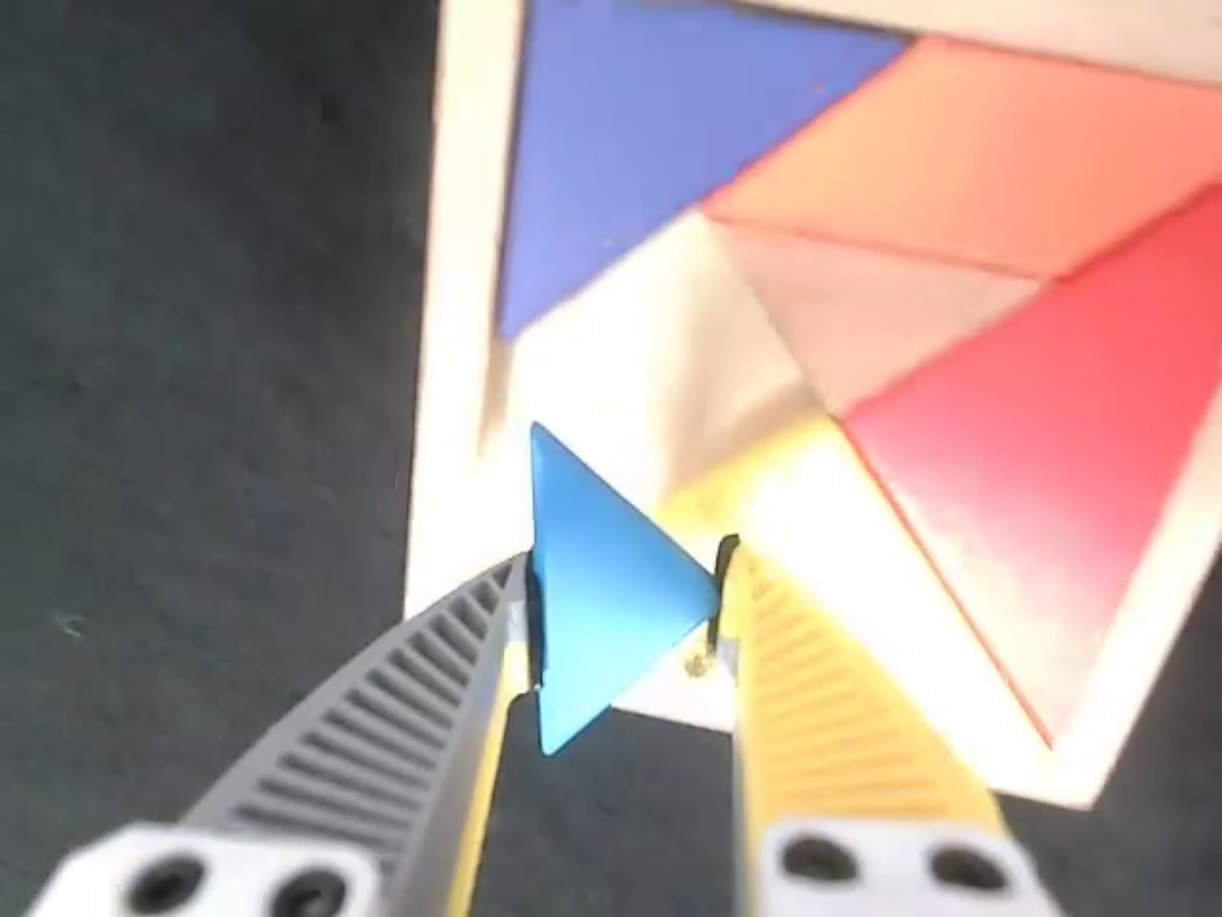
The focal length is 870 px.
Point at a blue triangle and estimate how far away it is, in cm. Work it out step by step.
Location: (621, 591)
Endpoints: (539, 589), (712, 581)
Apparent span = sqrt((712 - 539)^2 + (589 - 581)^2) = 173 px
True span: about 2.3 cm
Distance = focal length * true span / apparent span = 870 * 2.3 / 173 = 11.6 cm
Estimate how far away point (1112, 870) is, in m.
0.157
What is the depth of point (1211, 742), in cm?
14.5
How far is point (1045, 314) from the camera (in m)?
0.117
